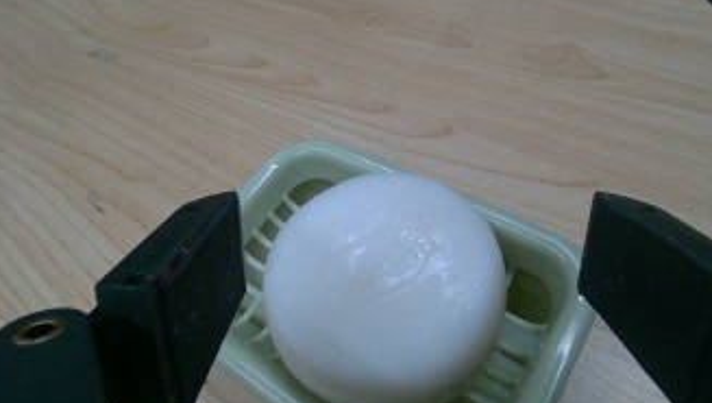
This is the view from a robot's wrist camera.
Give a pixel on a light wooden tabletop, and its distance along the optical axis in centimeters. Not visible? Then just say 'NOT_FOUND'. -> (238, 64), 27.3 cm
Who's farther from the camera here, the spot at pixel (551, 49) or the spot at pixel (560, 155)? Use a full sentence. -> As for the spot at pixel (551, 49) and the spot at pixel (560, 155), the farther away is the spot at pixel (551, 49).
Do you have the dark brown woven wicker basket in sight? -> no
